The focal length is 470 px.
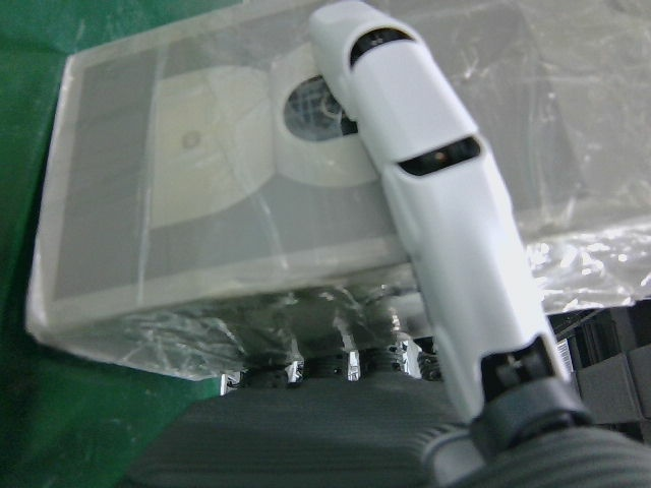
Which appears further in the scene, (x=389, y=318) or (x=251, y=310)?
(x=389, y=318)

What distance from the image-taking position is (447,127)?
0.278 ft

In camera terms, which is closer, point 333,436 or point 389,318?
point 333,436

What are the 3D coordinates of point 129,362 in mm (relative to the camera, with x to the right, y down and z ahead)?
(-56, 33, 134)

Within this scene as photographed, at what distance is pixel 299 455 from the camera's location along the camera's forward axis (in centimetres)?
8.0

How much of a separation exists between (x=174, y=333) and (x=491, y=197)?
82 millimetres

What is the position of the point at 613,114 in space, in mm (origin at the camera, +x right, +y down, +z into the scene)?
(62, -29, 102)

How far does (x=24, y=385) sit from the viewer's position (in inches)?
4.87

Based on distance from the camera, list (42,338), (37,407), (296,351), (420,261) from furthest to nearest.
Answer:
(296,351), (37,407), (42,338), (420,261)

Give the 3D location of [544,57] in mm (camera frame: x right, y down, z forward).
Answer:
(52, -45, 111)

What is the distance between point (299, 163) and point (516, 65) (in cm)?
5.7

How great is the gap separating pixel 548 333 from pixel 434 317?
18mm

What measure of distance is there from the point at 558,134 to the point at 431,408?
64mm

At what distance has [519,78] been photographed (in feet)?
0.360

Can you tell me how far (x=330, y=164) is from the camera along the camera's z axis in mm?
104

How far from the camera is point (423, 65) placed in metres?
0.091

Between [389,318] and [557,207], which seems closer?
[557,207]

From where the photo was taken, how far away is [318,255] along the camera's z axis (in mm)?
97

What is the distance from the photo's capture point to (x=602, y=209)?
0.310ft

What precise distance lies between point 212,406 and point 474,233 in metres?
0.064

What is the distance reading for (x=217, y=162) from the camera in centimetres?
11.2

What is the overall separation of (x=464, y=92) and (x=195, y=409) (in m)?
0.093

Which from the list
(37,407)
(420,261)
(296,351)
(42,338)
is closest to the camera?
(420,261)
